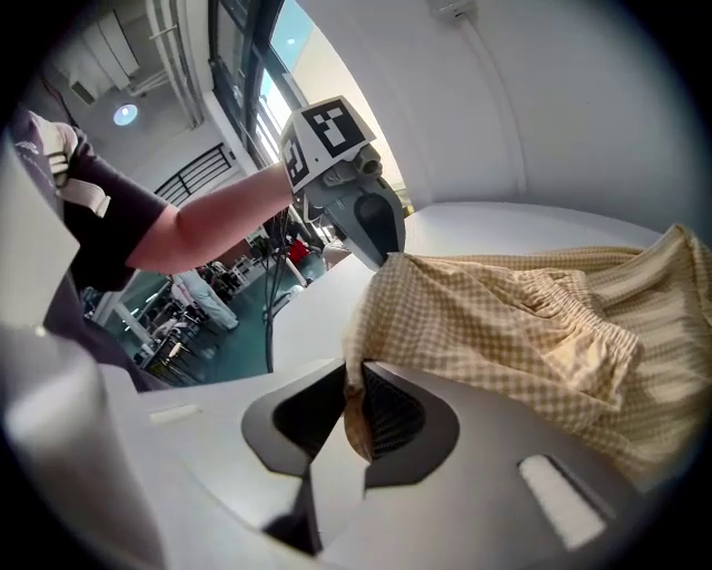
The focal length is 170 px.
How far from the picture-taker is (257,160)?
254.7cm

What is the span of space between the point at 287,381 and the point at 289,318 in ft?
0.988

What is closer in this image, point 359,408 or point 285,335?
point 359,408

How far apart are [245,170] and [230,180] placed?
34.16 inches

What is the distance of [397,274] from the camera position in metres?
0.164

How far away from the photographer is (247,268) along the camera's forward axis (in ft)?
12.209

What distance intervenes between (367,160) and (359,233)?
3.15 inches

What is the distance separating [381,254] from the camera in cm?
18.8

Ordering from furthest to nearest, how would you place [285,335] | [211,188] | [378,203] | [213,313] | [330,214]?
[211,188], [213,313], [285,335], [378,203], [330,214]

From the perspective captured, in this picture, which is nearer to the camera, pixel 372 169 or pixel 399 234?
pixel 372 169

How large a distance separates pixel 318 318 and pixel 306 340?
0.154 feet

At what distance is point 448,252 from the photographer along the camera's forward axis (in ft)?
0.901

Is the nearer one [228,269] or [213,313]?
[213,313]

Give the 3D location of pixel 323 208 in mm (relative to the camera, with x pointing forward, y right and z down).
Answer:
(169, -35, -74)

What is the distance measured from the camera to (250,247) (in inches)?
144.91

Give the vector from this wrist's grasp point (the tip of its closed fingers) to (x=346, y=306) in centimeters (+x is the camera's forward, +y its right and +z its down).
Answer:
(18.4, -1.0, -0.4)

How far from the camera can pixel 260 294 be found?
311.1cm

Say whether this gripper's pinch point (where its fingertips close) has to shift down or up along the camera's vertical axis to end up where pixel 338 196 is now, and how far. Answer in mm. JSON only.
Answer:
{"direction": "up", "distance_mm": 143}

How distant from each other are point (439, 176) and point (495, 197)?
0.179 m

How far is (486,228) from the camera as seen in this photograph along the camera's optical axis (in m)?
0.273

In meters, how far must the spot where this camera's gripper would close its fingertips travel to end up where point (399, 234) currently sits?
0.162

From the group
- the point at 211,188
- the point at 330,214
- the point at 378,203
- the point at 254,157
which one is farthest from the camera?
the point at 211,188

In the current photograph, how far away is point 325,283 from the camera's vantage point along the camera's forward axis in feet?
1.318

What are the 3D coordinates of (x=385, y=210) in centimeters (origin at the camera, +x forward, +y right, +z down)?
(20.9, 3.8, -8.9)

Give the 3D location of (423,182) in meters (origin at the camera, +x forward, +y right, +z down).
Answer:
(0.493, 0.222, -0.322)

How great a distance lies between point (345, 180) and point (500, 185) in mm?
434

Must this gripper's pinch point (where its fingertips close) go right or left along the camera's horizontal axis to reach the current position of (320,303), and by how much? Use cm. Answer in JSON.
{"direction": "left", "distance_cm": 6.6}
